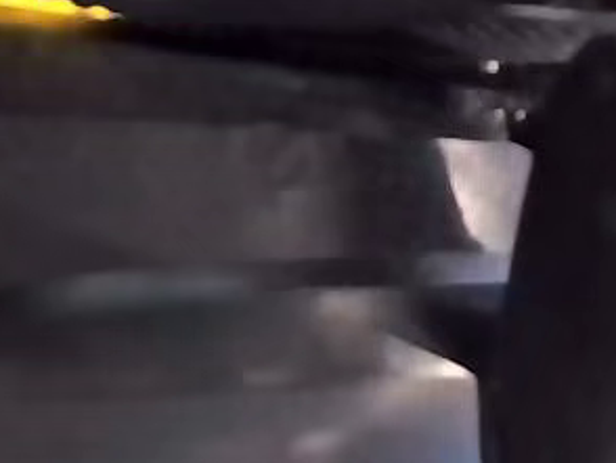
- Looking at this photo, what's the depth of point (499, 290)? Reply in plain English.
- In camera coordinates, point (499, 290) has a depth of 3.5 inches.
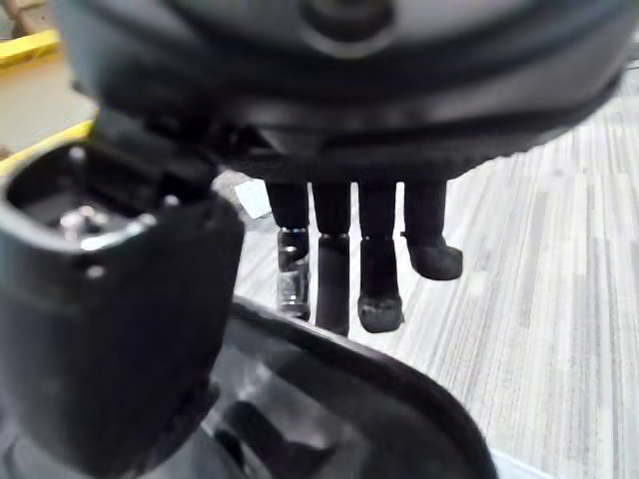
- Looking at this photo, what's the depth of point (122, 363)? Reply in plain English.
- In camera coordinates, point (122, 363) has a depth of 1.9 inches.
